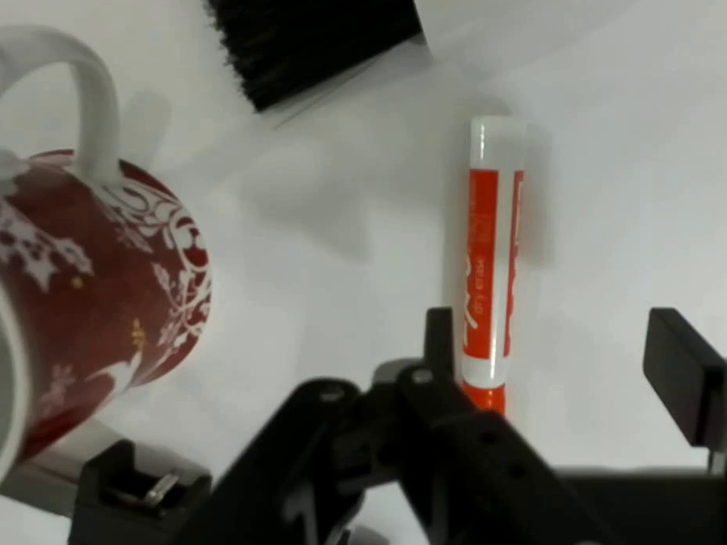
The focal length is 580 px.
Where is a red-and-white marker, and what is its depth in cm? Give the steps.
Location: (493, 252)
Endpoints: (466, 263), (514, 265)
Apparent size = sqrt((514 - 466)^2 + (265 - 263)^2) = 48 px
Real size ≈ 1.6 cm
Distance = focal length * real size / apparent size = 580 * 1.6 / 48 = 19.3 cm
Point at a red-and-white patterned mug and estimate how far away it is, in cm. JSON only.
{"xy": [117, 284], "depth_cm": 16.1}
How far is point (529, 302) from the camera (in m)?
0.210
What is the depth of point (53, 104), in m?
0.203
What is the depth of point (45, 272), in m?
0.136
